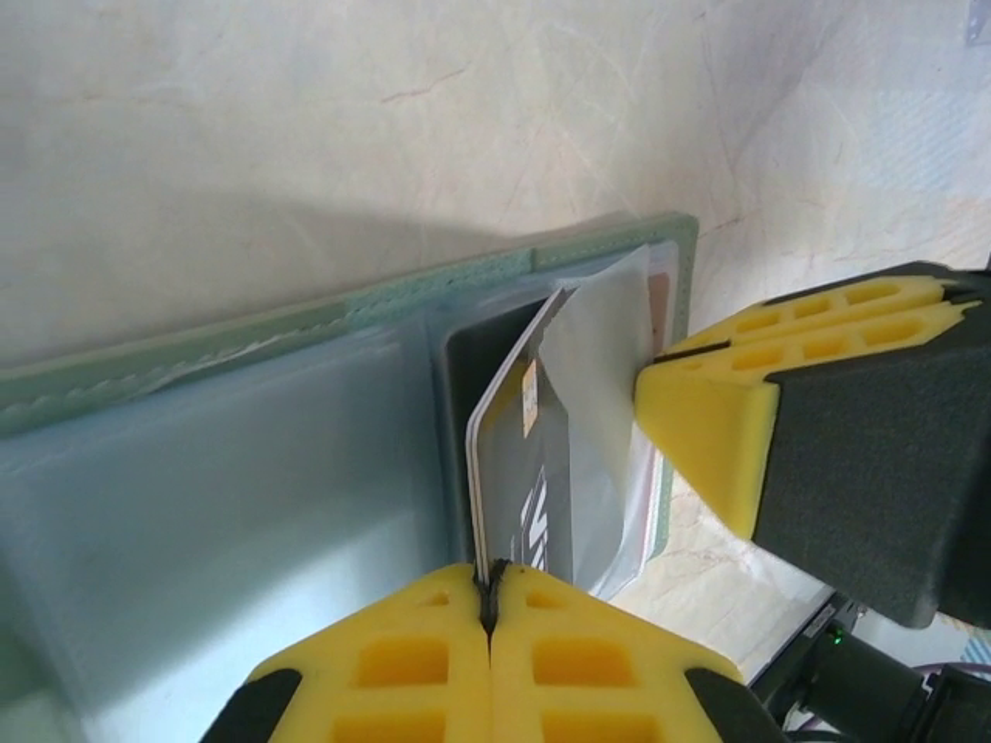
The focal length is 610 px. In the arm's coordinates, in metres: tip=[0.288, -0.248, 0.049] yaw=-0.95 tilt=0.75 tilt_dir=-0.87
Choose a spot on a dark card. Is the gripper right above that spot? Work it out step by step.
Dark card: pixel (519, 465)
Where the gripper would land: (381, 518)
Gap right in the image ≈ 0.018 m
Gap up in the image ≈ 0.012 m
Image right, in the arm's axes = (cos(yaw), sin(yaw)) = (cos(-0.95), sin(-0.95)) = (0.582, -0.813)
Image up, in the arm's axes = (-sin(yaw), cos(yaw)) = (0.813, 0.582)
Move = gap right · image right + gap up · image up = 0.018 · (0.582, -0.813) + 0.012 · (0.813, 0.582) = (0.020, -0.008) m
Target = tip + move = (0.288, -0.248) + (0.020, -0.008) = (0.308, -0.256) m
Length of the move = √(0.020² + (-0.008)²) = 0.022 m
Lined up (within 0.02 m)? 0.022 ≥ 0.02, so no
